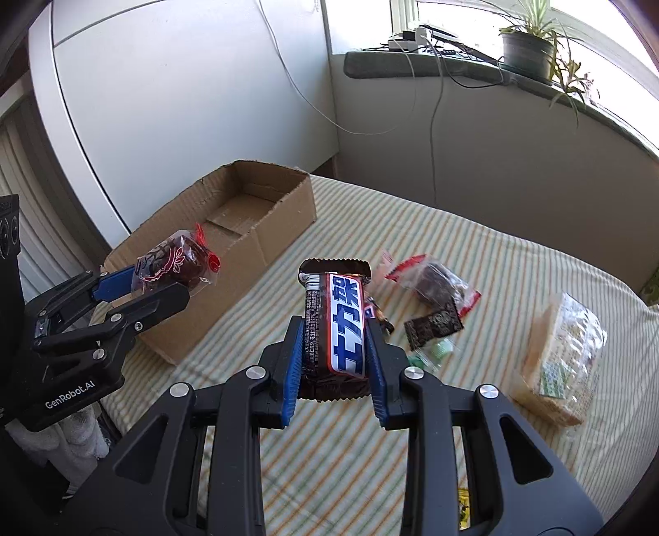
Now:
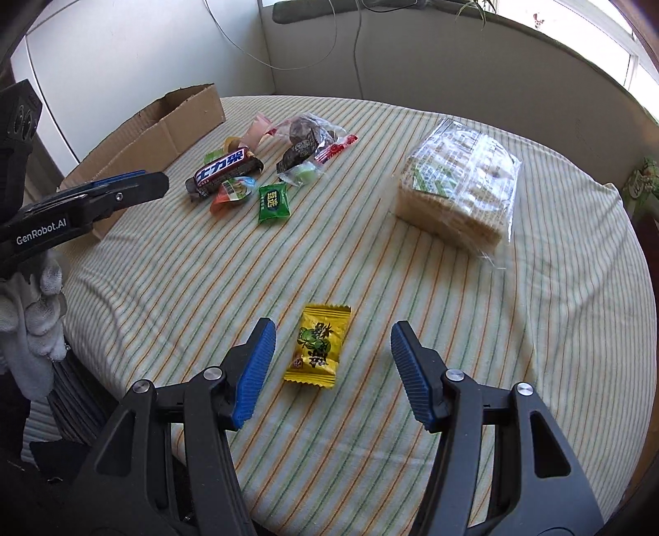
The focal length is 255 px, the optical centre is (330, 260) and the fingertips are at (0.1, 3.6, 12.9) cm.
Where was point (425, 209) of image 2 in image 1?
[542, 407]
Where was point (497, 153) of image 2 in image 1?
[596, 336]
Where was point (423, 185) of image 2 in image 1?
[546, 388]
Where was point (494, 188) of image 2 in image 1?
[588, 381]
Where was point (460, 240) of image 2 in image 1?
[555, 424]
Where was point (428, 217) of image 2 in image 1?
[540, 411]
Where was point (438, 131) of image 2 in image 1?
[562, 318]
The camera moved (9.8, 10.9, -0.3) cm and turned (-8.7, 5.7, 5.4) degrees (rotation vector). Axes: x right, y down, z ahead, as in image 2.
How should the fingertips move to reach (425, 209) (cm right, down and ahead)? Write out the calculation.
In image 1: (542, 407)
Lens distortion: too large to triangulate
Depth by eye ≈ 15.1 cm
Right of the camera ≈ 6.0 cm
Down from the camera ≈ -3.2 cm
Offset = (right, down, depth) - fingertips = (6.0, -3.2, 15.1) - (0.1, 3.6, 12.9) = (5.9, -6.8, 2.2) cm
Would the fingertips close on that exact spot? no
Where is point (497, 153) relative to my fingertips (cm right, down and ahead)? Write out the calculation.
In image 1: (596, 336)
Lens distortion: too large to triangulate
Depth by eye ≈ 15.4 cm
Right of the camera ≈ 13.0 cm
Down from the camera ≈ -8.3 cm
Offset = (right, down, depth) - fingertips = (13.0, -8.3, 15.4) - (0.1, 3.6, 12.9) = (12.9, -11.9, 2.5) cm
Would the fingertips close on that exact spot? no
